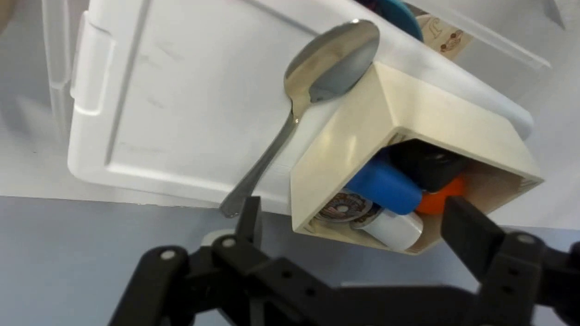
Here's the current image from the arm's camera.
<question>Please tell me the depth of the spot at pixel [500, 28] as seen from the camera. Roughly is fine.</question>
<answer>The depth of the spot at pixel [500, 28] is 14 inches.</answer>
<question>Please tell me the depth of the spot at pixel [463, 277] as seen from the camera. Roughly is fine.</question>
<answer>The depth of the spot at pixel [463, 277] is 24 inches.</answer>
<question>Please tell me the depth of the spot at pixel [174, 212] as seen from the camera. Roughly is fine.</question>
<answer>The depth of the spot at pixel [174, 212] is 21 inches.</answer>
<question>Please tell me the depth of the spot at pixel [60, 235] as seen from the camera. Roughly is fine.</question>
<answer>The depth of the spot at pixel [60, 235] is 18 inches.</answer>
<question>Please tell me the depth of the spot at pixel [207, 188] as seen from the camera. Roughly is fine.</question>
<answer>The depth of the spot at pixel [207, 188] is 12 inches.</answer>
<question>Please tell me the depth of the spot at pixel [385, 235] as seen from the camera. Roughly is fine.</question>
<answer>The depth of the spot at pixel [385, 235] is 11 inches.</answer>
